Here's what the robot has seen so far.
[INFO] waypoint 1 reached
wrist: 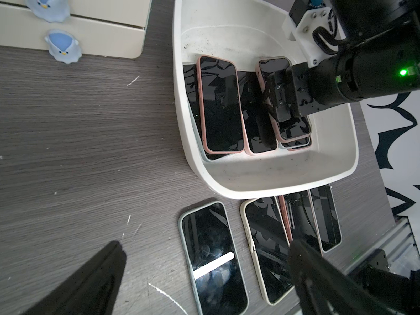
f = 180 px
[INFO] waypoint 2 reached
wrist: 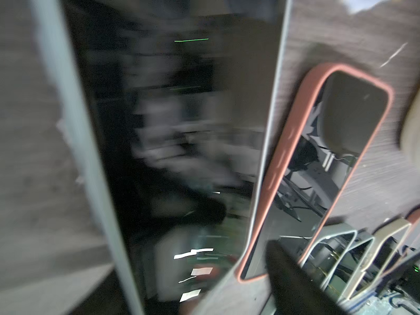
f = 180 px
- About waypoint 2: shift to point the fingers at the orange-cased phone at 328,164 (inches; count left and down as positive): -3, -1
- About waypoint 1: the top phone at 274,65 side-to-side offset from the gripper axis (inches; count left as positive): -5
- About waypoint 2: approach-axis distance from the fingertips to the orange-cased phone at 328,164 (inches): 2
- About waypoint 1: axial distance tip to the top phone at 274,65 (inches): 12
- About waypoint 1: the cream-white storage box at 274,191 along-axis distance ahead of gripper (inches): 4
